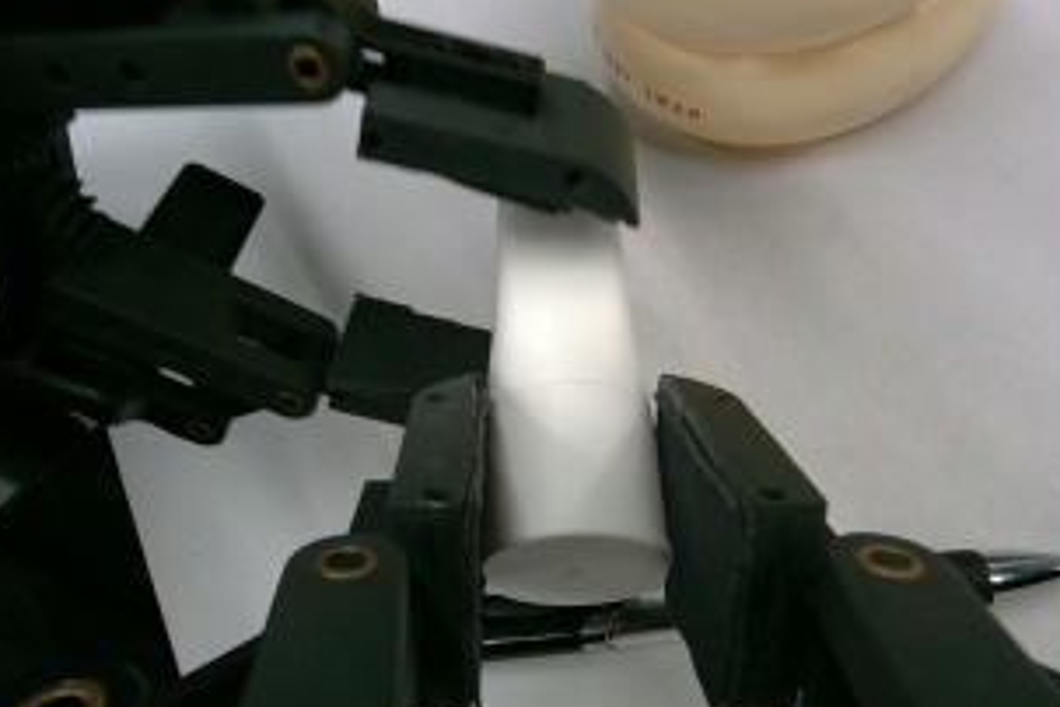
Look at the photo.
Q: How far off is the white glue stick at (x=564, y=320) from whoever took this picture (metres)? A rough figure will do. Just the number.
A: 0.09
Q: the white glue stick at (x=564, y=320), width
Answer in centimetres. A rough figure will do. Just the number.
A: 2
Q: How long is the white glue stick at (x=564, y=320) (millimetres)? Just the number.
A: 49
